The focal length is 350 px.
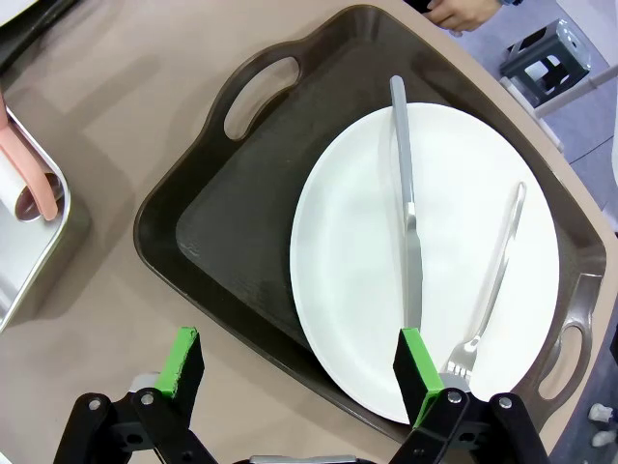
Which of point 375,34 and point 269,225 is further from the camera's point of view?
point 375,34

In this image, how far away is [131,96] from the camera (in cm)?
23.6

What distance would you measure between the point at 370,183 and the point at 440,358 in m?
0.151

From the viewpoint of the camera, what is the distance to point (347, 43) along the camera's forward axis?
28.0 cm

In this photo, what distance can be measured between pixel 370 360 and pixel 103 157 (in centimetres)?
24.9

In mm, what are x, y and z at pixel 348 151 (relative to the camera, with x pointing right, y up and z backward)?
(28, 63, -250)

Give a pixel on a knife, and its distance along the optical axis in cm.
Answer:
[410,243], 25.9 cm

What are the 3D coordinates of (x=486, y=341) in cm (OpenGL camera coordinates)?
(15.1, -8.9, -26.5)

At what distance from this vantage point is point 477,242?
279mm

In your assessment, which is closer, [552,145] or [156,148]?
[156,148]

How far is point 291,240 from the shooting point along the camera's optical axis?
228 mm

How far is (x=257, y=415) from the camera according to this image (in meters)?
0.228

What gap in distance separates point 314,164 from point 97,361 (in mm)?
218

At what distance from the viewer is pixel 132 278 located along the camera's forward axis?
0.222 meters

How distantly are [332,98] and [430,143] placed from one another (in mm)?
91

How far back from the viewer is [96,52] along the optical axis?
232 millimetres

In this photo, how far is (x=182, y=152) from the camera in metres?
0.239

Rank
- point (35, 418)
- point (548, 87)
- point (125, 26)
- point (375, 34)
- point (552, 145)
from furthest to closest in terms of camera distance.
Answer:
point (548, 87) > point (552, 145) > point (375, 34) > point (125, 26) > point (35, 418)
